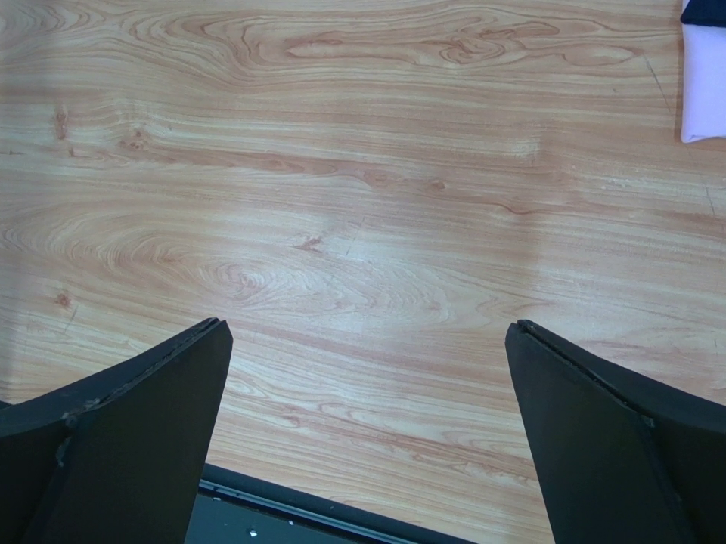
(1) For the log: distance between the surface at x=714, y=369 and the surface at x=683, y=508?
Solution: 12.3 inches
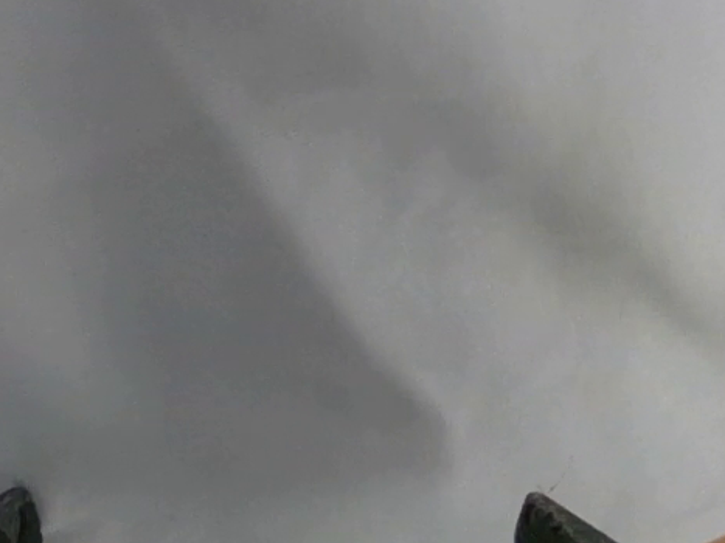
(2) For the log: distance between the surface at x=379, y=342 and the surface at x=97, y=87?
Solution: 2.2 inches
